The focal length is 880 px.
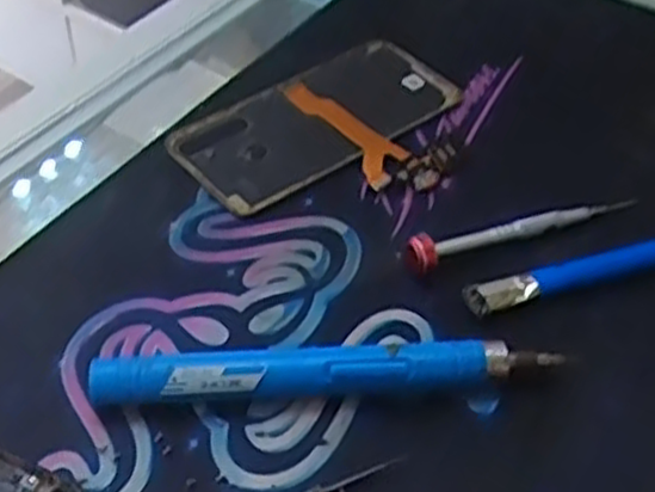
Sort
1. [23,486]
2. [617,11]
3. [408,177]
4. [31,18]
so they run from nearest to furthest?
[23,486] → [408,177] → [617,11] → [31,18]

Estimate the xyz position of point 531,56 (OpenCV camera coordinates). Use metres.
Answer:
(0.118, -0.109, 0.511)

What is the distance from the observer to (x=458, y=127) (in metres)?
0.470

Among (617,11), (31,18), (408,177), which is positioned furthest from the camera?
(31,18)

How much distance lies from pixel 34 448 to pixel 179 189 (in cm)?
15.1

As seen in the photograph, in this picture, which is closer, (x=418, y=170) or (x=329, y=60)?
(x=418, y=170)

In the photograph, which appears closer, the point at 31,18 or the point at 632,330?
the point at 632,330

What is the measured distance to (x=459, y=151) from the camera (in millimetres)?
450

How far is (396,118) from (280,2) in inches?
10.12

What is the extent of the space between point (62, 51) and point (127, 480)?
1.999 meters

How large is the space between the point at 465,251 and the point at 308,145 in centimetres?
10.8

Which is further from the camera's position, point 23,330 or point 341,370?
point 23,330

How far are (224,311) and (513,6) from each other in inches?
11.53

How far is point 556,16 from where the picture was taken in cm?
54.2

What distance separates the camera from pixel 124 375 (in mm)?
334

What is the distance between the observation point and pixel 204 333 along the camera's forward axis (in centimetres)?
37.1

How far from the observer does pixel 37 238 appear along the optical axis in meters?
0.418

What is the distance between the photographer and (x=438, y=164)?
1.445 ft

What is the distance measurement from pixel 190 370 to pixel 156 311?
0.052m

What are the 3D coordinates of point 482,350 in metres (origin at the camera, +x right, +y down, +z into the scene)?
(0.061, 0.041, 0.346)

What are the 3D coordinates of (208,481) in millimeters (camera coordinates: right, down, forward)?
(-44, 87, 324)

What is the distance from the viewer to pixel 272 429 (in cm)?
33.9

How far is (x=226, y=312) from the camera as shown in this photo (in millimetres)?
377
